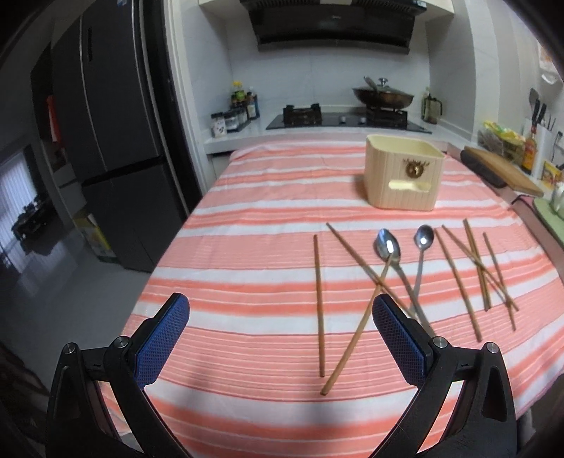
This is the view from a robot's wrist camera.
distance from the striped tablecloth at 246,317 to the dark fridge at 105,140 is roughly 44.5 inches
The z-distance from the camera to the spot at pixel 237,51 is 38.4 inches.
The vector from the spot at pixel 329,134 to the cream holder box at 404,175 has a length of 17.9 inches.
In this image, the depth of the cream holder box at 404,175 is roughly 14.2 inches.
